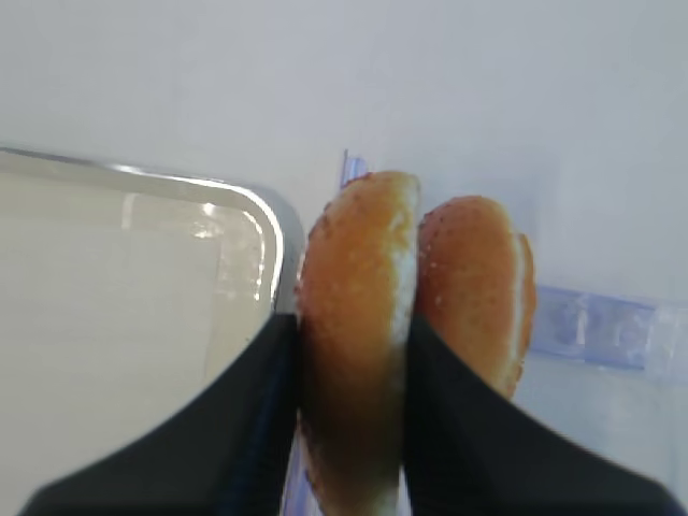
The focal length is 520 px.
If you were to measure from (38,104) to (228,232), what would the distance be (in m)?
0.11

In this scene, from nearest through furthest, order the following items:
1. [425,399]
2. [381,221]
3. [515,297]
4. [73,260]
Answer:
[425,399], [381,221], [515,297], [73,260]

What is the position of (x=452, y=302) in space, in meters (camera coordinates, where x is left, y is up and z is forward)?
(-0.034, -0.020, 0.170)

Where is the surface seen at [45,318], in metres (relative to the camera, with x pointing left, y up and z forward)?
(0.146, -0.037, 0.257)

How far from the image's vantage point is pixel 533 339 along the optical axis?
0.858ft

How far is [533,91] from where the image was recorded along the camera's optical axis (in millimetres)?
258

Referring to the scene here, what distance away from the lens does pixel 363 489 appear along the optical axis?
0.347 ft

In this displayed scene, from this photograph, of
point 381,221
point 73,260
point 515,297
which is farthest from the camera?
point 73,260

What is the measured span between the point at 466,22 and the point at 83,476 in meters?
0.25

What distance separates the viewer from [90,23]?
0.842ft

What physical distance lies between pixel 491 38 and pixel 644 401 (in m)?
0.20

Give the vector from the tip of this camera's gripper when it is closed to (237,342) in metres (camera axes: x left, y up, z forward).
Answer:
(0.054, -0.025, 0.136)

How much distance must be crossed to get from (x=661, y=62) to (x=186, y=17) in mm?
233

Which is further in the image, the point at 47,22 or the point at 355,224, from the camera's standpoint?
the point at 47,22

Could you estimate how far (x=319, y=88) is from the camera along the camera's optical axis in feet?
0.85

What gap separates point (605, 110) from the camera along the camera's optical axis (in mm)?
259

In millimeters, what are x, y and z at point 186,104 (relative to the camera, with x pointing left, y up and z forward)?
(79, 67, 258)

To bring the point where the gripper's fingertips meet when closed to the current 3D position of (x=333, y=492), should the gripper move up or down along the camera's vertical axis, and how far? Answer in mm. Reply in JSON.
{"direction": "down", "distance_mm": 27}

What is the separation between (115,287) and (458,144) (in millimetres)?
182

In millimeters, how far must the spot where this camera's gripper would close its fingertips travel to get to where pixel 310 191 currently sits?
147

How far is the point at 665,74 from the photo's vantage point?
10.19 inches

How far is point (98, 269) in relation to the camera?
0.26 metres

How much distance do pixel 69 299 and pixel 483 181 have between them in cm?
21.0

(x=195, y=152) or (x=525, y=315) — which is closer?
(x=525, y=315)

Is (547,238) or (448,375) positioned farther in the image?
(547,238)

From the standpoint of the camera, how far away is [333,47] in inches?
10.17

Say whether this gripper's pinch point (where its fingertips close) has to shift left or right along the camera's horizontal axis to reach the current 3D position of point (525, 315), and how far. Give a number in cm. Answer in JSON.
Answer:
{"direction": "right", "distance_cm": 5.7}
